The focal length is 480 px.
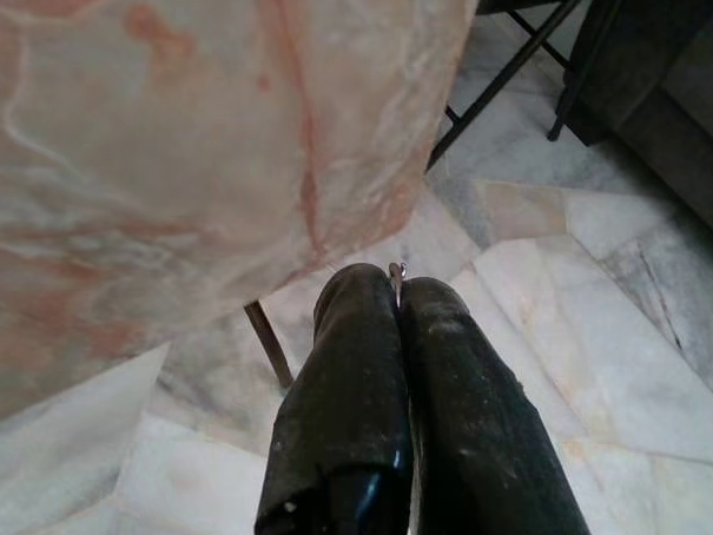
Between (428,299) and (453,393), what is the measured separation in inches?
0.90

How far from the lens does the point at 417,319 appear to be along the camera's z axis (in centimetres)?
7.5

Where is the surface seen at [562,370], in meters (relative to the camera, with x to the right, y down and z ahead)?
(0.358, 0.179, 0.817)

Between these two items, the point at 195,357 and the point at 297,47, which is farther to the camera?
the point at 195,357

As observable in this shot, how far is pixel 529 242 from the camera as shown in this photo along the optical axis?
36.40 inches

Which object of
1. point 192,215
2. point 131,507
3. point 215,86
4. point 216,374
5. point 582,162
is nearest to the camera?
point 215,86

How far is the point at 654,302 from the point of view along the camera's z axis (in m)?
0.897

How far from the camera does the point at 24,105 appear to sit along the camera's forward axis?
235 millimetres

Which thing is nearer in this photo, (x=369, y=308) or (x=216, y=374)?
(x=369, y=308)

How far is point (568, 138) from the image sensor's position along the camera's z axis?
3.516ft

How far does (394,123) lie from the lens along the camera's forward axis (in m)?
0.412

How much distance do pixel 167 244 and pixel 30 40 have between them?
0.605ft

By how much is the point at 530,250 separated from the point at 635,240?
23.5 cm

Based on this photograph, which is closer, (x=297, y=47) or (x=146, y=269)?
(x=297, y=47)

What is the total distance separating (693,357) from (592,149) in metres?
0.488

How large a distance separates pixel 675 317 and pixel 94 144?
0.988m

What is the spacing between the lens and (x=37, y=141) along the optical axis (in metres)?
0.253

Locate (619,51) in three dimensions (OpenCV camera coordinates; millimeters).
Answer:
(500, -412, 890)

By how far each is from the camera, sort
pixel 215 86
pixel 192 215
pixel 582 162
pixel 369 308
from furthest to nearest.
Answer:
pixel 582 162 > pixel 192 215 > pixel 215 86 > pixel 369 308

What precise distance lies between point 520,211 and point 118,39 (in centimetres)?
85.0

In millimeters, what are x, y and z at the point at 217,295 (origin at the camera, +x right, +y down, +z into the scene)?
(-142, 28, 482)

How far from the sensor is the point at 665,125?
882 millimetres

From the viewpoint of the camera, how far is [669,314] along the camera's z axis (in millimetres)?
889
